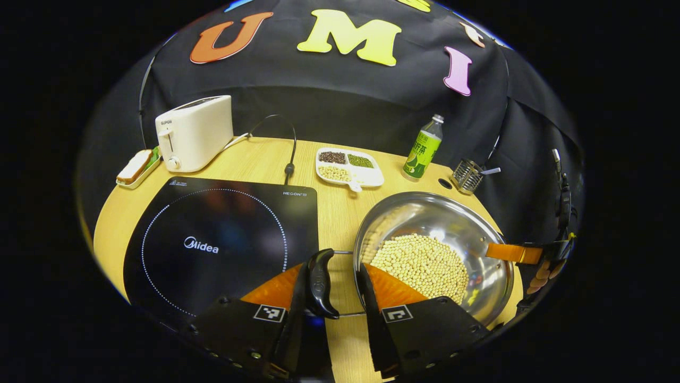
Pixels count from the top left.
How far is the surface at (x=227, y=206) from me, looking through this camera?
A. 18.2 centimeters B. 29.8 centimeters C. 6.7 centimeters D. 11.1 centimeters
A
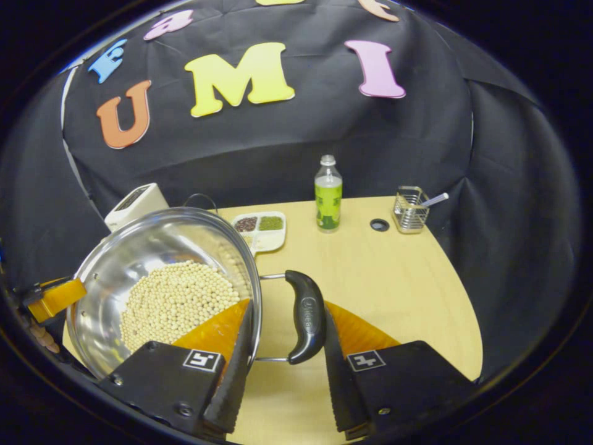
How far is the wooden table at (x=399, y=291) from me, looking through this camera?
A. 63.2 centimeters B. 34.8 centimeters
B
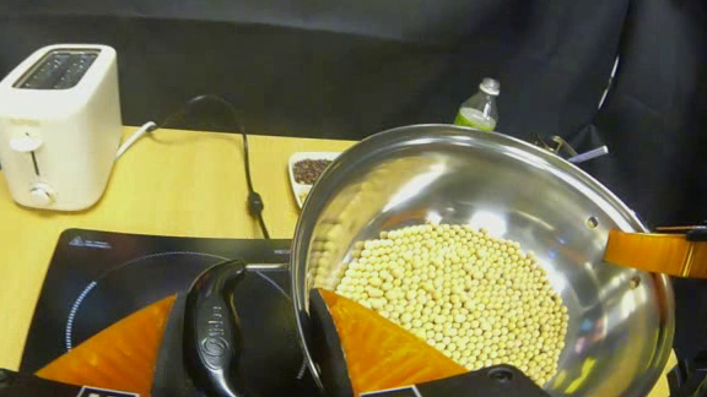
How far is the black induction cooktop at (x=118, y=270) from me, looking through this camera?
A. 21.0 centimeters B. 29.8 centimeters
B
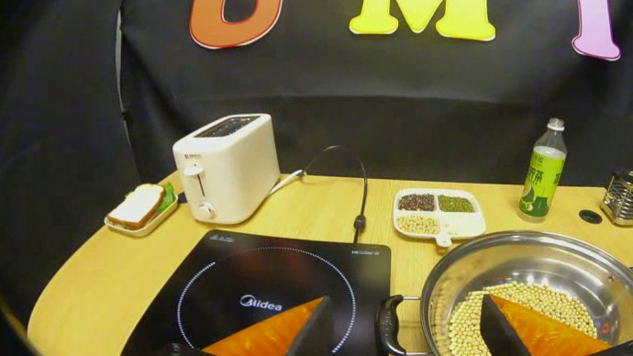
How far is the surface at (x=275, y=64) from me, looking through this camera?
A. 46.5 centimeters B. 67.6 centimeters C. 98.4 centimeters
B
